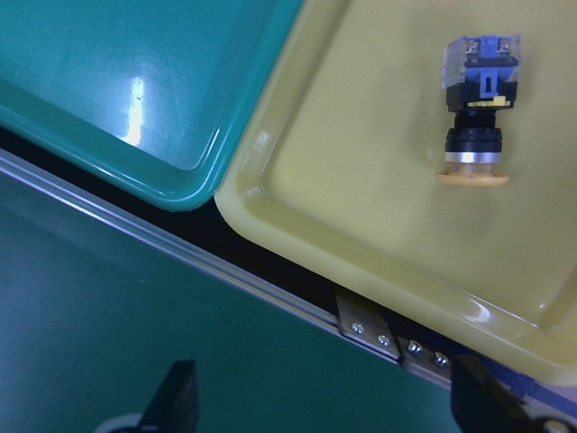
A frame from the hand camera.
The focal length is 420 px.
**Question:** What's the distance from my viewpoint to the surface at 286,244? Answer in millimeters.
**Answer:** 241 millimeters

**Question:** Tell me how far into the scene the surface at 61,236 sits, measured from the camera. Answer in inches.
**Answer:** 8.2 inches

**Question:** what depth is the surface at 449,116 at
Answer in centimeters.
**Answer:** 24.9 centimeters

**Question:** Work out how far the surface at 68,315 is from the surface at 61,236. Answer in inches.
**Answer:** 1.7 inches

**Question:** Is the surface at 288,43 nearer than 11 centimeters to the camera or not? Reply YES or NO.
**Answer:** NO

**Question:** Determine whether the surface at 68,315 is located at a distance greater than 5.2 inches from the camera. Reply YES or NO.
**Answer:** YES

